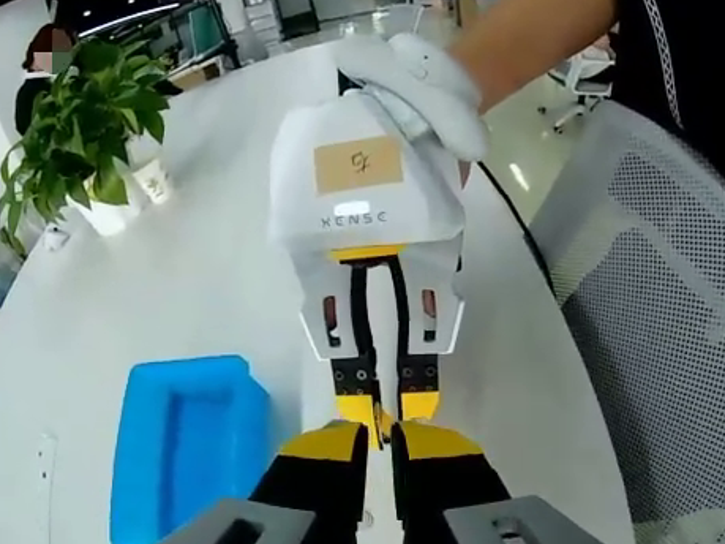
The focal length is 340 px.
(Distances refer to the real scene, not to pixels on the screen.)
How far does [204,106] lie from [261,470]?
1.113 metres

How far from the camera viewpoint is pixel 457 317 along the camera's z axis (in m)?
0.163

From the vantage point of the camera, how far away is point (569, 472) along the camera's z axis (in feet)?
0.540

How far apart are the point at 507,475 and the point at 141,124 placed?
2.092 feet

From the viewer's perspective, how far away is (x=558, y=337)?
232 millimetres

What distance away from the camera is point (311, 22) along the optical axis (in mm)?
4283

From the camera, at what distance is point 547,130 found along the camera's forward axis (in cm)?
181.0

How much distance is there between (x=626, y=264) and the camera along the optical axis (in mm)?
220

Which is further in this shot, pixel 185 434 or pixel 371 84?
pixel 185 434

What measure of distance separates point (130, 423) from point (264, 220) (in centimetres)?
28.6

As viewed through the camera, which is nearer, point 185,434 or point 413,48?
point 413,48

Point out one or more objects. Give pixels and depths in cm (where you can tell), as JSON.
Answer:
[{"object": "mesh chair", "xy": [687, 334]}, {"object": "container", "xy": [182, 445], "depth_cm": 22.8}]

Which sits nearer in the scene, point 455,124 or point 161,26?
point 455,124

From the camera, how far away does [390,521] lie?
17.4 cm

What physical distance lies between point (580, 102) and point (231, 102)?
2141 mm

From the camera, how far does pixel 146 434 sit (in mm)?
212

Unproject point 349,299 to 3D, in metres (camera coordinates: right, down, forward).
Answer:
(-0.006, 0.014, 0.168)

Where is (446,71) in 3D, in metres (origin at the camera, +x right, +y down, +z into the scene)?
(0.024, -0.059, 0.084)
